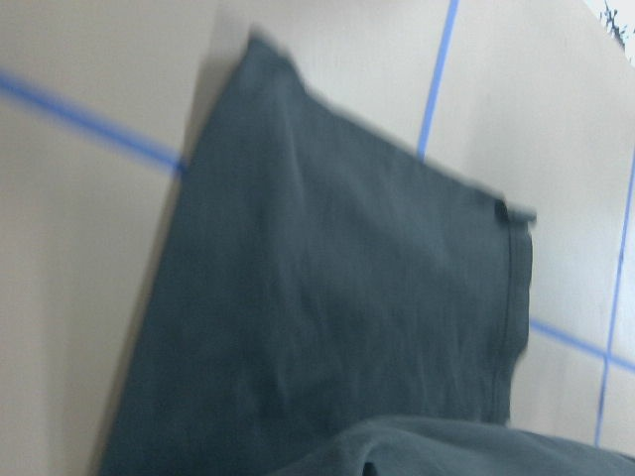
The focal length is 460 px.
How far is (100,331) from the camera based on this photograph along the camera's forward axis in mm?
252

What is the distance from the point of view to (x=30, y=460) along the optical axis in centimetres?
23.2

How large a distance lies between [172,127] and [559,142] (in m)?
0.45

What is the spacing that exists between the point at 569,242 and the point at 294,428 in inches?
15.78

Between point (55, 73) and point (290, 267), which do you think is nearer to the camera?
point (55, 73)

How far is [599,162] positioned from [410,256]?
0.37 metres

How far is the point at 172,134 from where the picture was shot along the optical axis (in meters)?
0.28

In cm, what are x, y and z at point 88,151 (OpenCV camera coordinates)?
(-12.5, -4.9, 25.1)

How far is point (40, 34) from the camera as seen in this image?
0.787ft

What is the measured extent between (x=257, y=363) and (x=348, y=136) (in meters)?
0.18

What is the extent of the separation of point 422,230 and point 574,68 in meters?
0.34

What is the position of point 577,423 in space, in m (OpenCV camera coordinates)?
(0.307, 0.216, 0.542)

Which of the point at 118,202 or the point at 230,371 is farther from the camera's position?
the point at 230,371

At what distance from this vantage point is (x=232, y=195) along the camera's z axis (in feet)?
0.96

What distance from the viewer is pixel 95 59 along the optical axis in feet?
0.84

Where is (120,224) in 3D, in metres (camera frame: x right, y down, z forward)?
(-0.111, -0.009, 0.259)

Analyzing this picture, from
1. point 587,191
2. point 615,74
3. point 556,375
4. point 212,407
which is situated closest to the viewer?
point 212,407

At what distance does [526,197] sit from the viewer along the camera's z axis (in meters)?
0.49

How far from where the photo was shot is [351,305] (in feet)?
1.14

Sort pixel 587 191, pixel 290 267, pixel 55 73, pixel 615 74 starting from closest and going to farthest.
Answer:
1. pixel 55 73
2. pixel 290 267
3. pixel 587 191
4. pixel 615 74

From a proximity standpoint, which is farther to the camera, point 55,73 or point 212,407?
point 212,407

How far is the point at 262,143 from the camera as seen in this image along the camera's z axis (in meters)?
0.30

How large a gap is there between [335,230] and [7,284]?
0.664 ft
